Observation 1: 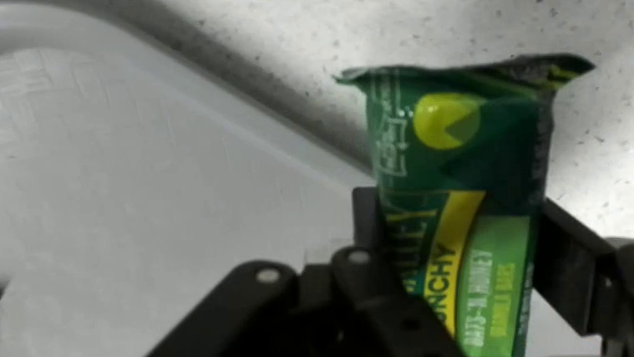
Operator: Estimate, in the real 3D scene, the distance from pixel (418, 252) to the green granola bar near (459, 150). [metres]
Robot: 0.027 m.
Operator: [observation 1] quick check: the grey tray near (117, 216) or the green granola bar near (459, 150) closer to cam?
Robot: The green granola bar.
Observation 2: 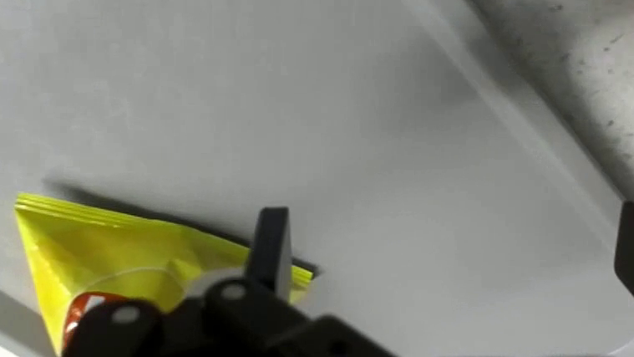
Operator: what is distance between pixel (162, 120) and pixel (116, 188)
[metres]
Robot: 0.047 m.
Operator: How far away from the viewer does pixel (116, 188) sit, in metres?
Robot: 0.277 m.
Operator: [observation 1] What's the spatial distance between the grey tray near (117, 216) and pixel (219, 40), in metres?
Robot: 0.084 m.
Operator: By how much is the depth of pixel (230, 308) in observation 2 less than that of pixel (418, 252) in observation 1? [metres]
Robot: 0.034 m.
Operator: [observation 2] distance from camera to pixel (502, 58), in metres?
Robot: 0.199 m.
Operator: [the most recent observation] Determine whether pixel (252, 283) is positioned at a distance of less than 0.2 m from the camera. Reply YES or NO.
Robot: YES.
